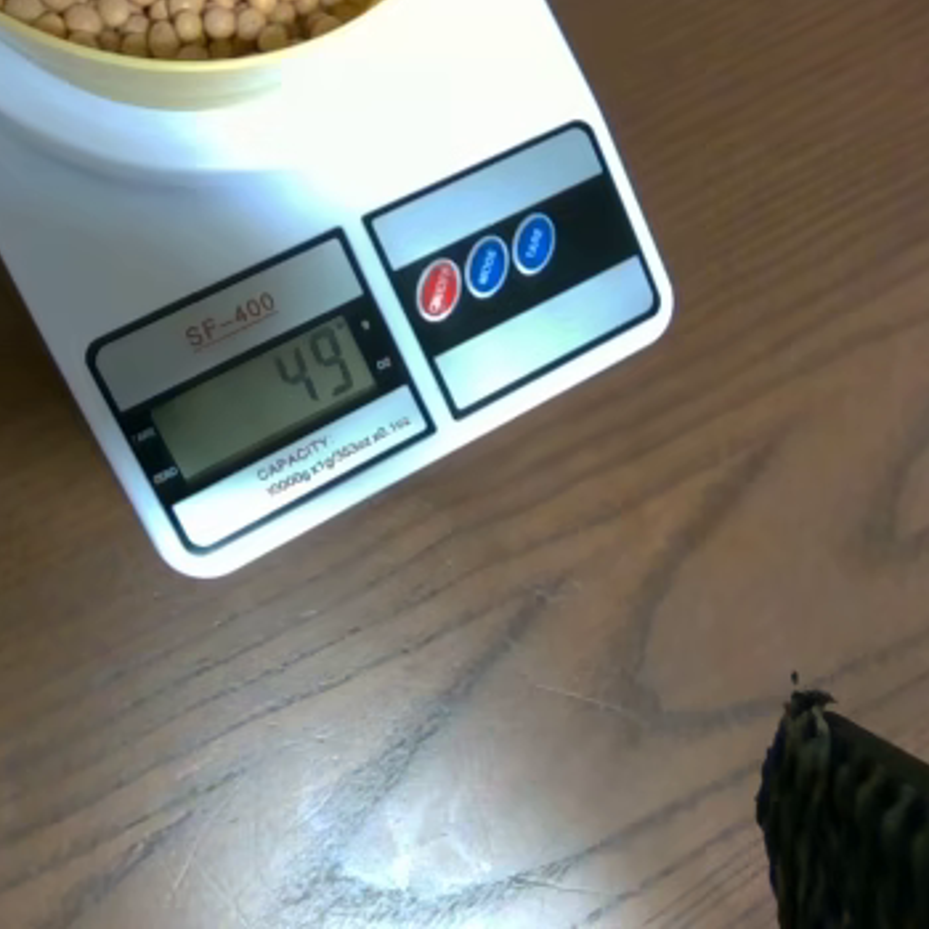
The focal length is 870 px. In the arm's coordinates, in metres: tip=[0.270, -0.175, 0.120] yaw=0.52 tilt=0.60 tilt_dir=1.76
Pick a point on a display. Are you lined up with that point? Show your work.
Display: at (256, 402)
Where the gripper would land, going straight down: (258, 635)
Gap right in the picture ≈ -0.004 m
Gap up in the picture ≈ 0.056 m
Picture right, in the arm's axes = (cos(yaw), sin(yaw)) = (cos(0.52), sin(0.52)) = (0.868, 0.497)
Picture up, in the arm's axes = (-sin(yaw), cos(yaw)) = (-0.497, 0.868)
Move = gap right × picture right + gap up × picture up = -0.004 × (0.868, 0.497) + 0.056 × (-0.497, 0.868) = (-0.031, 0.047) m
Target = tip + move = (0.270, -0.175) + (-0.031, 0.047) = (0.239, -0.128) m
Distance to move = √((-0.031)² + 0.047²) = 0.056 m
Lined up (within 0.02 m)? 0.056 ≥ 0.02, so no
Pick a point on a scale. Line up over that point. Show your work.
Scale: at (333, 266)
Where the gripper would land, going straight down: (258, 635)
Gap right in the picture ≈ 0.014 m
Gap up in the picture ≈ 0.090 m
Picture right, in the arm's axes = (cos(yaw), sin(yaw)) = (cos(0.52), sin(0.52)) = (0.868, 0.497)
Picture up, in the arm's axes = (-sin(yaw), cos(yaw)) = (-0.497, 0.868)
Move = gap right × picture right + gap up × picture up = 0.014 × (0.868, 0.497) + 0.090 × (-0.497, 0.868) = (-0.033, 0.085) m
Target = tip + move = (0.270, -0.175) + (-0.033, 0.085) = (0.237, -0.090) m
Distance to move = √((-0.033)² + 0.085²) = 0.091 m
Already lined up (within 0.02 m)? 0.091 ≥ 0.02, so no
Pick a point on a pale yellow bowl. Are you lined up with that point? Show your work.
Pale yellow bowl: at (168, 83)
Where the gripper would land, going straight down: (258, 635)
Gap right in the picture ≈ -0.026 m
Gap up in the picture ≈ 0.110 m
Picture right, in the arm's axes = (cos(yaw), sin(yaw)) = (cos(0.52), sin(0.52)) = (0.868, 0.497)
Picture up, in the arm's axes = (-sin(yaw), cos(yaw)) = (-0.497, 0.868)
Move = gap right × picture right + gap up × picture up = -0.026 × (0.868, 0.497) + 0.110 × (-0.497, 0.868) = (-0.077, 0.083) m
Target = tip + move = (0.270, -0.175) + (-0.077, 0.083) = (0.193, -0.092) m
Distance to move = √((-0.077)² + 0.083²) = 0.113 m
Lined up (within 0.02 m)? 0.113 ≥ 0.02, so no
